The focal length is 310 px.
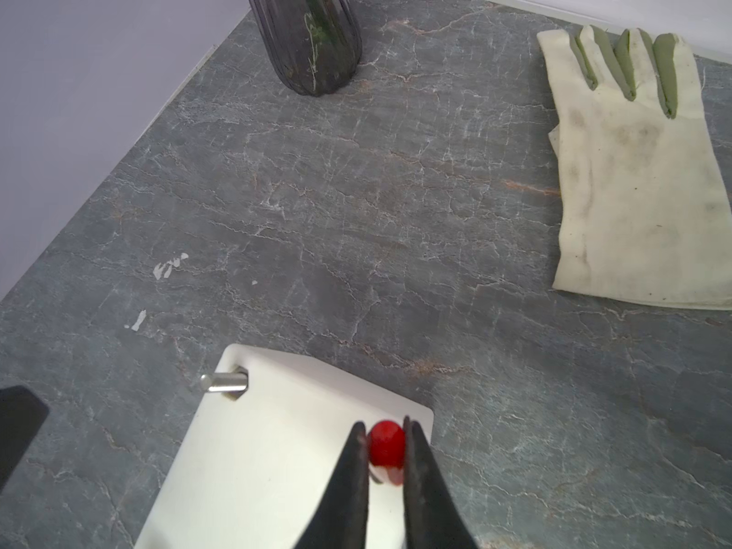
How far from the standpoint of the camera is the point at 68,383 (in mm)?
305

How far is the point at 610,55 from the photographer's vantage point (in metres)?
0.268

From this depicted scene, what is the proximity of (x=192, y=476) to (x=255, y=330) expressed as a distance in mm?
141

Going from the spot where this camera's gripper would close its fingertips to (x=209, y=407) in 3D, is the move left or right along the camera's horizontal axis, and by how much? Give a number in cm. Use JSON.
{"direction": "left", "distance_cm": 8.0}

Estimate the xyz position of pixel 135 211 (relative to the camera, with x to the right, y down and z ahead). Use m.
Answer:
(-0.251, -0.065, 0.352)

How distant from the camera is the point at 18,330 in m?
0.336

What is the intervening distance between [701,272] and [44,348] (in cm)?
57.3

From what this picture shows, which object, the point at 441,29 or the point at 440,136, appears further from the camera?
the point at 441,29

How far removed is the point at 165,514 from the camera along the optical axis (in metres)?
0.143

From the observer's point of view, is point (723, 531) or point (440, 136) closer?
point (723, 531)

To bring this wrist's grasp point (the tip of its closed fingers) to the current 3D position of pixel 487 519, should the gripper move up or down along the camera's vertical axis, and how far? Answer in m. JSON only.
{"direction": "down", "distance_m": 0.104}

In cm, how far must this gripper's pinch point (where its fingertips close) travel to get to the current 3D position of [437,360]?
15.2

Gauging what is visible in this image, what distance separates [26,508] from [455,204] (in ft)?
1.431

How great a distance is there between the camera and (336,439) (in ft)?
0.444

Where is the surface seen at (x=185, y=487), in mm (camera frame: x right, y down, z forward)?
(-80, 89, 145)

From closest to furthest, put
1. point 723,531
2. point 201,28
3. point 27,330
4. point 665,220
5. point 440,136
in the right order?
point 723,531
point 665,220
point 440,136
point 27,330
point 201,28

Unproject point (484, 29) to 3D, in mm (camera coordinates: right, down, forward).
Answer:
(131, -252, 326)

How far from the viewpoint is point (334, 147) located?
0.320 m

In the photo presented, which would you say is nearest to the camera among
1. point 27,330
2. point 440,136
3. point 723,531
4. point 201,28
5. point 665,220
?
point 723,531

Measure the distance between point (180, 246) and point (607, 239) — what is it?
38.4 cm

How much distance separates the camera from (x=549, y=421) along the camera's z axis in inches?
8.32

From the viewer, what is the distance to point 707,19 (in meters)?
0.250

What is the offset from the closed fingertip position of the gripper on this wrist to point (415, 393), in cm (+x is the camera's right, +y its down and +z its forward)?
(3.3, 3.6, 13.9)

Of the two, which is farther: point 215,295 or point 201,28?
point 201,28

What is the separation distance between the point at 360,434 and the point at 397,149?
0.873ft

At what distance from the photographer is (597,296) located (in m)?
0.226

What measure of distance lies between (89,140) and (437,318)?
433 millimetres
